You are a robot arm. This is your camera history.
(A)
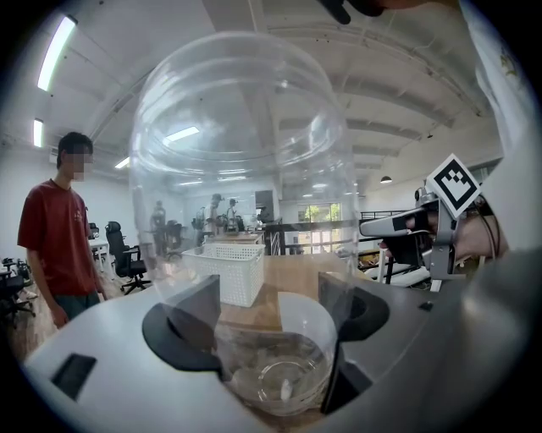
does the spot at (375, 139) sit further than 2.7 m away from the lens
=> yes
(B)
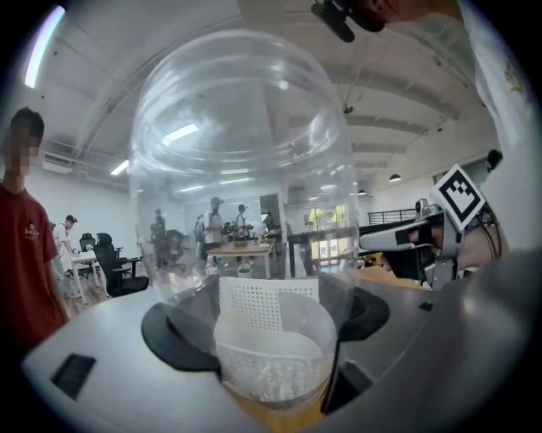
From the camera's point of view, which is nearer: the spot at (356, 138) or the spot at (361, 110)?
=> the spot at (361, 110)
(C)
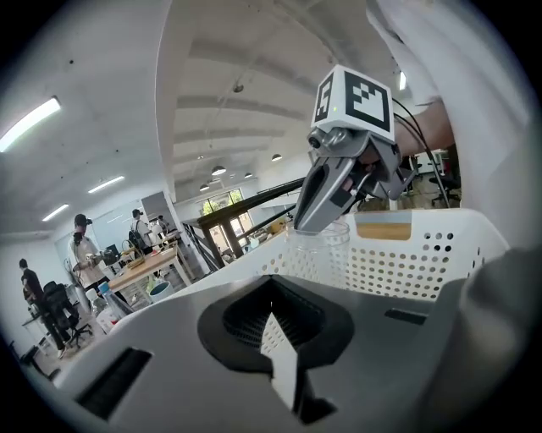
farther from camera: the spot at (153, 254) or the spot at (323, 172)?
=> the spot at (153, 254)
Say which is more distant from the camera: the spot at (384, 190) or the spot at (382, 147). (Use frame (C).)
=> the spot at (384, 190)
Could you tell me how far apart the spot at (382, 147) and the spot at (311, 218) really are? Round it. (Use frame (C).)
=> about 0.1 m
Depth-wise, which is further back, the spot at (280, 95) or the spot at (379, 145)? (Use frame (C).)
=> the spot at (280, 95)
